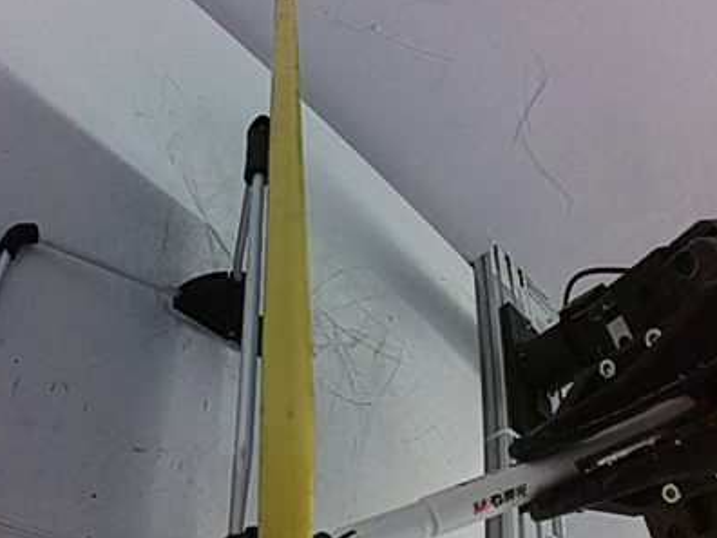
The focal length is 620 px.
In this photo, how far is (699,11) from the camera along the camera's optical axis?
1.915 ft

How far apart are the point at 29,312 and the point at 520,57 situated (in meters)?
0.568

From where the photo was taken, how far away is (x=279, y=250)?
89mm

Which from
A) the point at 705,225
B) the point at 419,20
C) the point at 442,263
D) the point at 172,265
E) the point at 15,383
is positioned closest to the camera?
the point at 705,225

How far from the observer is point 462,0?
24.17 inches

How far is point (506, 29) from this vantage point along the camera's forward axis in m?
0.627

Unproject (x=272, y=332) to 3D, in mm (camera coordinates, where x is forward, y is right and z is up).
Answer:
(78, -11, -8)

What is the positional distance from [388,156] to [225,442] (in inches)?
19.00

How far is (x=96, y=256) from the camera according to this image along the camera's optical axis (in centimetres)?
31.6

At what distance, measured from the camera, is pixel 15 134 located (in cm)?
31.5

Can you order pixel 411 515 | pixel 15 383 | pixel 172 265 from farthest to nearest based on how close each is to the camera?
pixel 172 265 → pixel 15 383 → pixel 411 515

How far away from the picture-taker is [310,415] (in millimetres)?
71

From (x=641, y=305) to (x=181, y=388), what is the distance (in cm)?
22.8

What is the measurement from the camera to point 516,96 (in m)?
0.669

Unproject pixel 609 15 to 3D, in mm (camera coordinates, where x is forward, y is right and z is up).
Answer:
(603, 282, 271)

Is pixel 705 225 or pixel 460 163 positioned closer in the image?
pixel 705 225

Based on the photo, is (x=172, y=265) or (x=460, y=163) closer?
(x=172, y=265)

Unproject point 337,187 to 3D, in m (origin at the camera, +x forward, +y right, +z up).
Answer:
(0.598, -0.020, 0.079)

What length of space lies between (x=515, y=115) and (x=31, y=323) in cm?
57.5

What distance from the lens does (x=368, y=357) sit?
0.464 metres

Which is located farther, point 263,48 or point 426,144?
point 426,144

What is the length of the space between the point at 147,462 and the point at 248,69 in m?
0.449

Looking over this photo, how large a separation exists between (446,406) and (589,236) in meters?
0.367
